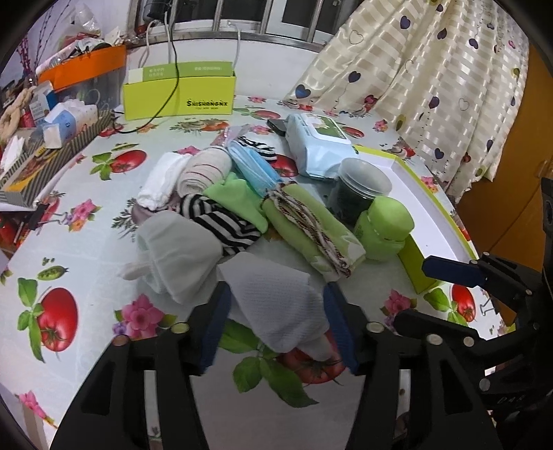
the lime cardboard box @ column 180, row 93 observed depth (cm): 36.2
dist the black-and-white striped sock @ column 221, row 221 to the surface at column 328, row 401 (cm): 17.5
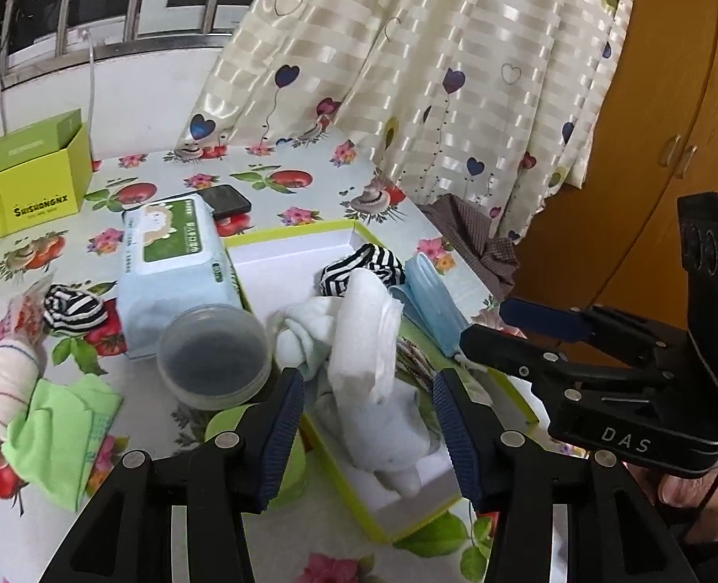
the box @ column 411, row 509 observed depth (cm): 17.6
dist the rolled white towel @ column 365, row 335 to the surface at column 433, row 341 (cm): 8.5
